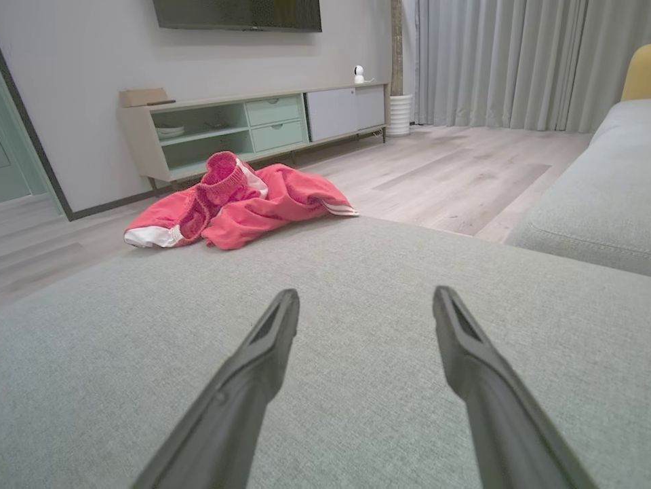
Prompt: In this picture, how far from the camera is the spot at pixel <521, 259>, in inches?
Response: about 13.2 inches

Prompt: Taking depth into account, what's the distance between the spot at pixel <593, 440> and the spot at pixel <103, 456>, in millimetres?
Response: about 283 millimetres

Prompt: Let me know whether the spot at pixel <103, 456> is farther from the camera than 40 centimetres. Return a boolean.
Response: false

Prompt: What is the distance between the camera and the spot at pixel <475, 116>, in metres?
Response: about 3.548 metres

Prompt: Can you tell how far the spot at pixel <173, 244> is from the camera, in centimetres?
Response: about 47.9 centimetres

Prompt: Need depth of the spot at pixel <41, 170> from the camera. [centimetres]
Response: about 183.7 centimetres

